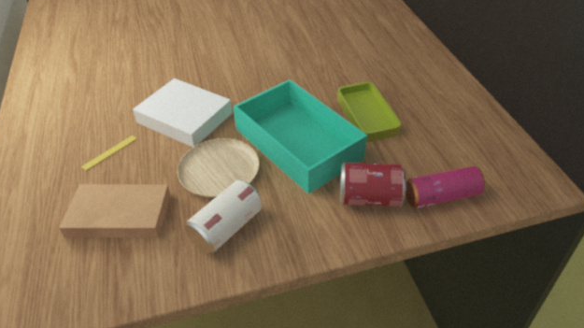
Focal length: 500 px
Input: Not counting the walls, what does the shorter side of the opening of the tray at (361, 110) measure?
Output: 7.8 cm
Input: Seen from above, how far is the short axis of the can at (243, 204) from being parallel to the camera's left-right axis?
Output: 41 degrees
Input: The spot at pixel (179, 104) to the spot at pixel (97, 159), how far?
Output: 19.7 cm
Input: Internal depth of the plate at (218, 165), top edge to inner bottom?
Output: 1.1 cm
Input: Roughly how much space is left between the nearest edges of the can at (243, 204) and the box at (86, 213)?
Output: 5.2 cm
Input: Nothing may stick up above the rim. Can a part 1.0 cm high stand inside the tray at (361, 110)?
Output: yes
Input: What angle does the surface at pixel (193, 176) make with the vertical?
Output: 90 degrees
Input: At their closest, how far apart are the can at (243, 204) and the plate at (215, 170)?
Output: 0.9 cm
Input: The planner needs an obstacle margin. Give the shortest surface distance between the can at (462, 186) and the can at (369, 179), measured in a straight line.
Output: 0.6 cm
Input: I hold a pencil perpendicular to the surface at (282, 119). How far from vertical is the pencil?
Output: 0 degrees
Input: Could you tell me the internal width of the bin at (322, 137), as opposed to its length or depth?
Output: 13.6 cm
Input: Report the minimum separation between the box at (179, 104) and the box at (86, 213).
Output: 12.7 cm
